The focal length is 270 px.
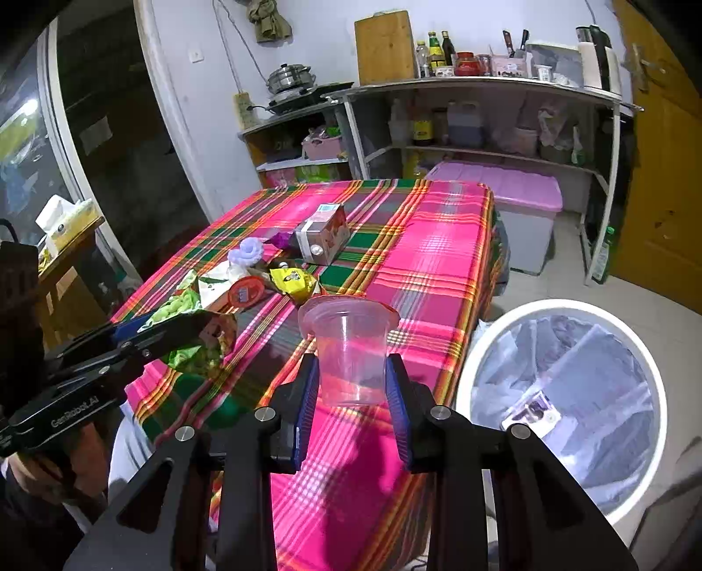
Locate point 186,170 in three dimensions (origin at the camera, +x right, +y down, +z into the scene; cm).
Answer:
(-94.0, -71.6, 122.9)

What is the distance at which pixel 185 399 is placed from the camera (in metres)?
0.22

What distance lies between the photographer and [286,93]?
3.845 feet

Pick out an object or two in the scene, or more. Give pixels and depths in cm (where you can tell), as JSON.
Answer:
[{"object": "clear plastic cup", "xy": [349, 347]}, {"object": "bin", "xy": [469, 367], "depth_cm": 21.2}]

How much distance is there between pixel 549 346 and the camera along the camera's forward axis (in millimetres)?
258

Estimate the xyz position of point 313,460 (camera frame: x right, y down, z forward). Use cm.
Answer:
(-2.5, 11.5, 16.3)

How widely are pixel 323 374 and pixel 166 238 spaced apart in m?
3.25

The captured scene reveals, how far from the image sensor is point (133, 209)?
2.19 metres

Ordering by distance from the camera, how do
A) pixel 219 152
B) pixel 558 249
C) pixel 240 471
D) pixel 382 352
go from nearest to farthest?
pixel 240 471
pixel 382 352
pixel 558 249
pixel 219 152

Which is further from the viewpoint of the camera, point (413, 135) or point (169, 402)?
point (413, 135)

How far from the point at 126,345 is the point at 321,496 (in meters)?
0.15

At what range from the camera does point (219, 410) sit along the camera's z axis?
0.680 ft

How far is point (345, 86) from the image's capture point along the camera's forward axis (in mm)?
1059

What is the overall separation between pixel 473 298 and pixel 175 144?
1.64 meters

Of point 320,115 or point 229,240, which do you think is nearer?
point 229,240

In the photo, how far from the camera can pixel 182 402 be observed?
0.722 ft

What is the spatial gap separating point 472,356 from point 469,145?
1.14 metres

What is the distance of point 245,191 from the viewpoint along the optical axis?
1.44m
